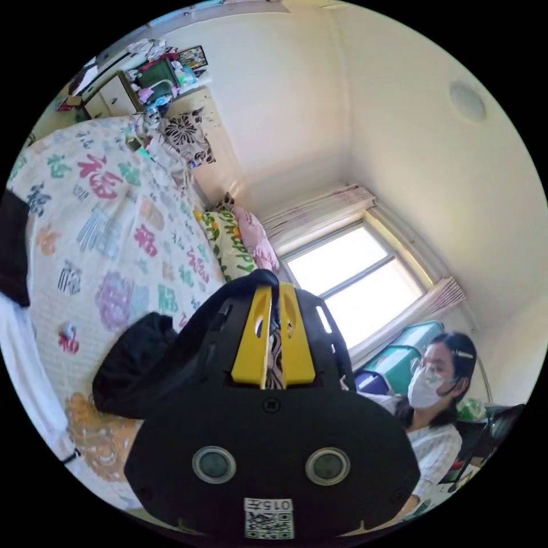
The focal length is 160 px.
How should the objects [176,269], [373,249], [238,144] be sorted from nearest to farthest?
[176,269] < [238,144] < [373,249]

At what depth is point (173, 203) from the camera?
2.907 feet

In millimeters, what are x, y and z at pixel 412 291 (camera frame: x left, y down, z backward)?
(-1861, 166, -1763)

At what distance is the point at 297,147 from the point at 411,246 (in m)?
2.133

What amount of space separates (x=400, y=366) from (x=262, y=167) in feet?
8.743

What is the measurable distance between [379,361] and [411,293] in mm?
1310

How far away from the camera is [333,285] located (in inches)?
82.78

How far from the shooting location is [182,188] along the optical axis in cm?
115.6

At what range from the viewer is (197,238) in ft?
3.604

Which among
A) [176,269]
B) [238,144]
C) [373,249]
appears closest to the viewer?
[176,269]

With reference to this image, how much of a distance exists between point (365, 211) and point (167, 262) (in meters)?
2.753

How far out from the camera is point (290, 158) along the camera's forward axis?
1.979 m

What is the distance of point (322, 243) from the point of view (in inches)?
93.95

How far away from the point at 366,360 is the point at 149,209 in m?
1.869

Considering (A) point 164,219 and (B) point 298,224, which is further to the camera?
(B) point 298,224

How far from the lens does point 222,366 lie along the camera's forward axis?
2.49 inches

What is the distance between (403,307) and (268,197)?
101.11 inches

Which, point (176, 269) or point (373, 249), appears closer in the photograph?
point (176, 269)

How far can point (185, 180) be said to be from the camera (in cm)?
111.5

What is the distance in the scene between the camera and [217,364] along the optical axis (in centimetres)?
6.4

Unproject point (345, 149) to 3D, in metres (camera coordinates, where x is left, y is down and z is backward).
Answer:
(-1.138, -2.201, -2.051)

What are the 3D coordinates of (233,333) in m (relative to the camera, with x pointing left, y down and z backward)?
(0.023, 0.028, -0.080)
